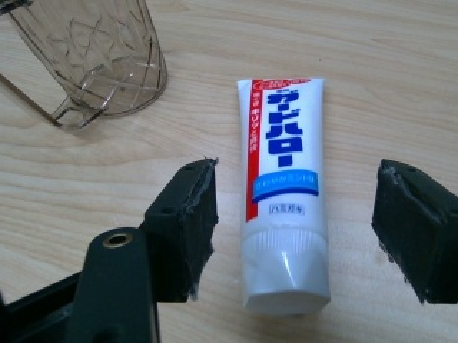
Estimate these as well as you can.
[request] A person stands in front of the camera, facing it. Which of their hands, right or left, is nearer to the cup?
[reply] right
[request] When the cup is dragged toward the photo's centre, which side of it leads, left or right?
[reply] right
